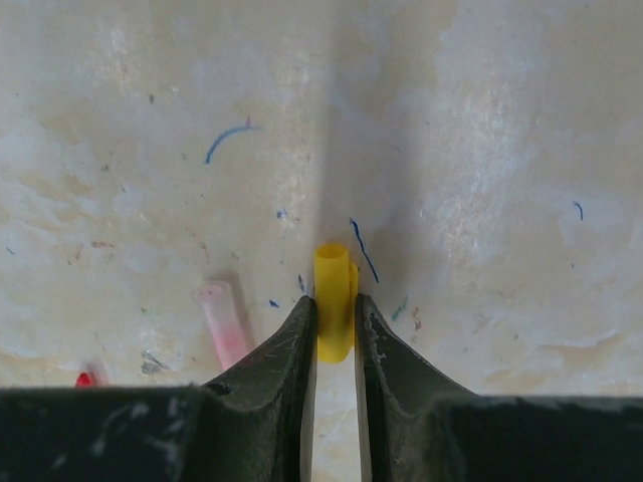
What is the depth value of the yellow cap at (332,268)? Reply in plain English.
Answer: Approximately 13.5 cm.
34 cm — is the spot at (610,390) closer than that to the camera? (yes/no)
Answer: yes
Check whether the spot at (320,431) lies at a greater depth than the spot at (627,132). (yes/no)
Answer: yes
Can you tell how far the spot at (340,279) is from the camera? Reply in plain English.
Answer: About 13.7 cm from the camera.
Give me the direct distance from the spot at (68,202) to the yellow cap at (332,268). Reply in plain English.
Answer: Around 8.9 cm.
